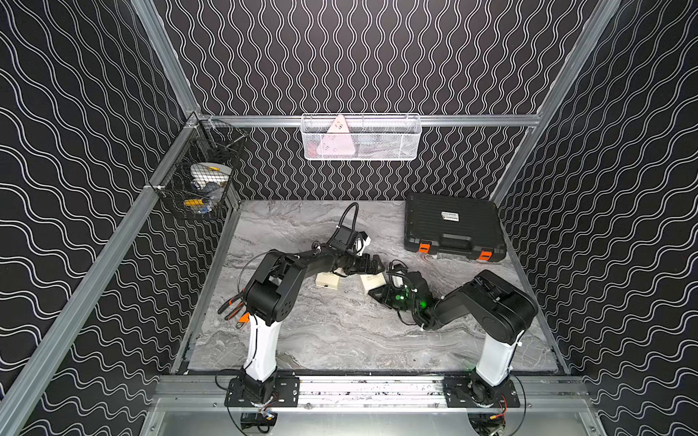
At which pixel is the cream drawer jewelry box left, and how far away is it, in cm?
(323, 279), 95.5 cm
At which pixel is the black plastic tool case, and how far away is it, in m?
(434, 224), 1.065 m
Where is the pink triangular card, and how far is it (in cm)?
(339, 141), 87.8 cm
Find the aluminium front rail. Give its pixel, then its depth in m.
(548, 394), 0.773 m
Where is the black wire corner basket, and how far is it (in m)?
(195, 181), 0.845 m
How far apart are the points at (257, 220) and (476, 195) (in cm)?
98.8
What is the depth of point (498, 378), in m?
0.620
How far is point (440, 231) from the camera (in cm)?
103.8
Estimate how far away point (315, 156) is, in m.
0.928
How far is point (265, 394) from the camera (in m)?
0.663
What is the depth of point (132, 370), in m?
0.677
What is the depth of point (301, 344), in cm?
85.1
